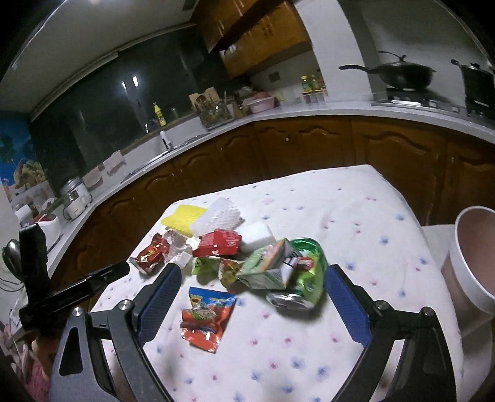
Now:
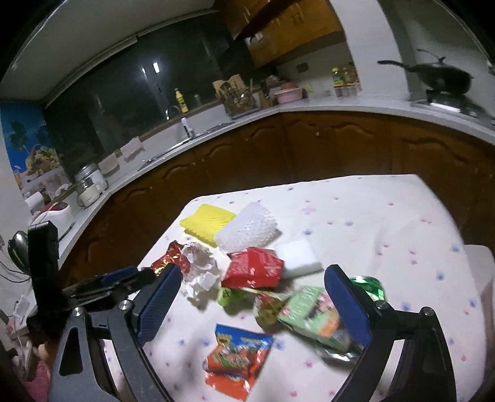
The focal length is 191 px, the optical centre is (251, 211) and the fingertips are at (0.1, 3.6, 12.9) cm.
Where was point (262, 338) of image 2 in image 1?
[227, 297]
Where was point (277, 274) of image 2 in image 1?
[236, 244]
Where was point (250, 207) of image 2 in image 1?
[218, 201]
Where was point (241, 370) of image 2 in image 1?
[210, 322]
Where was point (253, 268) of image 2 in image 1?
[217, 241]
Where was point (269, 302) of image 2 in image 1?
[229, 264]
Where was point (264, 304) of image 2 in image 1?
[225, 267]
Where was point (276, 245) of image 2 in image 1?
[239, 228]
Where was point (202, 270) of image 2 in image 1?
[179, 250]
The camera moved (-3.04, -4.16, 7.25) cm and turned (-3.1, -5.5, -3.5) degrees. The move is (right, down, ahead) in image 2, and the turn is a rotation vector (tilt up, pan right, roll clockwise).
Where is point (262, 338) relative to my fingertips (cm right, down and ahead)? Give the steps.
Match in image 1: (227, 297)
Lens distortion: too large to triangulate
Depth by eye ≈ 18.7 cm
Right of the camera ≈ 1.3 cm
Down from the camera ≈ 14.9 cm
From the fingertips = (right, down, depth) - fingertips = (1.3, 14.9, 18.7) - (0.1, 3.6, 12.9) = (1.2, 11.3, 5.8) cm
Would the fingertips close on that exact spot? no
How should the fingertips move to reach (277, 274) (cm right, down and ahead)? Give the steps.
Match in image 1: (236, 244)
Lens distortion: small
Corrected for the turn = (236, 244) rotated by (3.1, 5.5, 3.5) degrees = (253, 233)
Parallax in y = 233 - 274 = -41 px
Pixels from centre = 233 - 211 = 22 px
Depth = (focal length * move down - pixels from centre * move ahead) / parallax = (191 * (-4.16) - 22 * 7.25) / (-41) = (-794.56 - 159.5) / (-41) = -954.06 / (-41) = 23.3 cm
Right of the camera ≈ 3.4 cm
Down from the camera ≈ 8.0 cm
From the fingertips = (right, down, depth) - fingertips = (3.4, 8.0, 23.3) - (0.1, 3.6, 12.9) = (3.3, 4.4, 10.4) cm
Would the fingertips close on that exact spot? no
